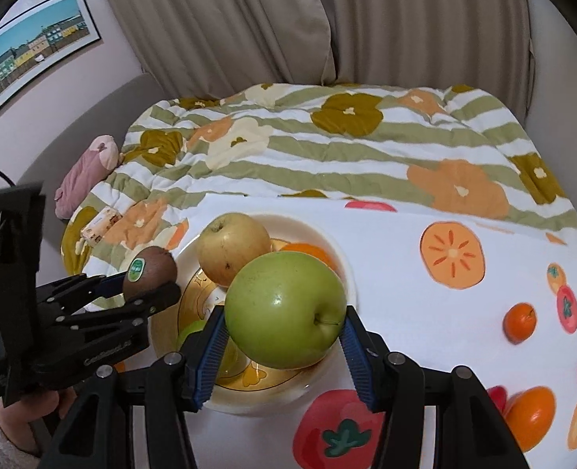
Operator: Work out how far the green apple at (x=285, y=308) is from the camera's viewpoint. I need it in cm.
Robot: ~8.4 centimeters
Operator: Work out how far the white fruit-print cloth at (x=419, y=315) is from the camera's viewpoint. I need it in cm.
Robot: ~18.5 centimeters
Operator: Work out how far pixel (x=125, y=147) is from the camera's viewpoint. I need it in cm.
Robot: ~91.4 centimeters
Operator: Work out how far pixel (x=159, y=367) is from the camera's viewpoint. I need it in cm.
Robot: ~6.4 centimeters
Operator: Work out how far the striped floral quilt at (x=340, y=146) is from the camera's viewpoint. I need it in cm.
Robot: ~66.0 centimeters
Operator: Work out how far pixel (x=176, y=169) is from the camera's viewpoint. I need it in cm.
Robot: ~79.0 centimeters
